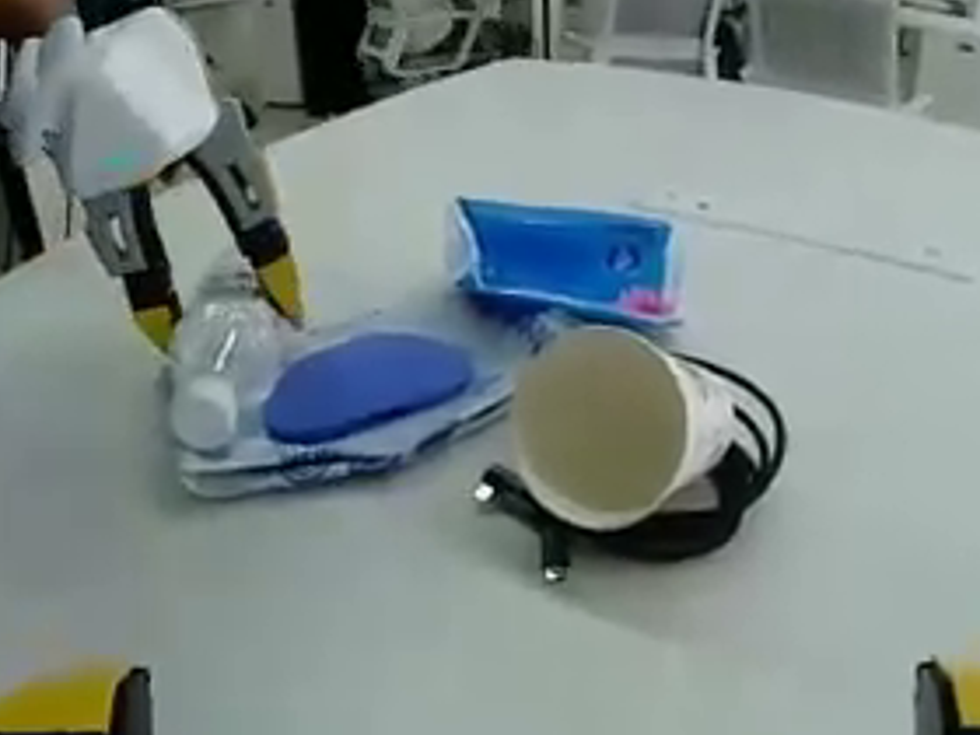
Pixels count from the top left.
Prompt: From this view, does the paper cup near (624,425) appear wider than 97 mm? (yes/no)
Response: No.

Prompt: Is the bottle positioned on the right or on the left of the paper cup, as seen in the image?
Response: left

